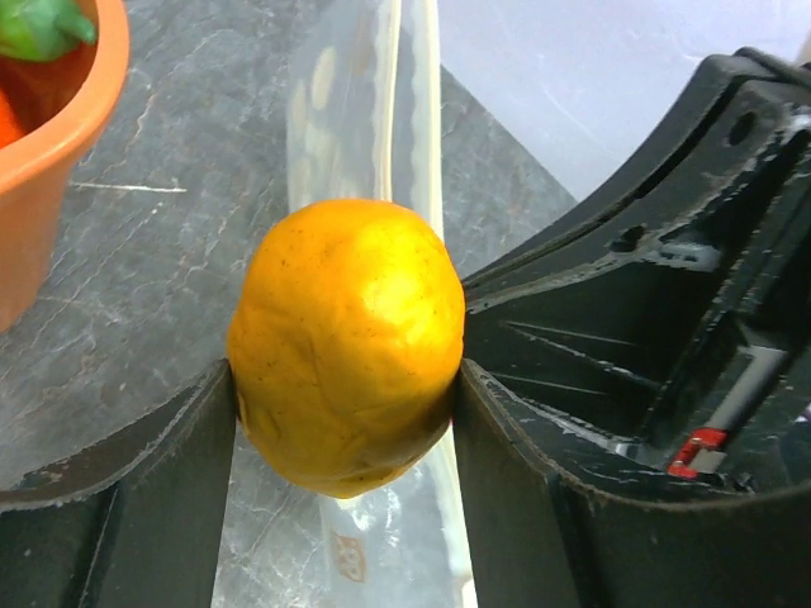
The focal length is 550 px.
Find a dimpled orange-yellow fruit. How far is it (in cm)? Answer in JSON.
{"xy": [345, 332], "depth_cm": 11.0}
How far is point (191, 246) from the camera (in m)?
0.344
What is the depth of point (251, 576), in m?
0.280
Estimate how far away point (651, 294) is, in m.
0.144
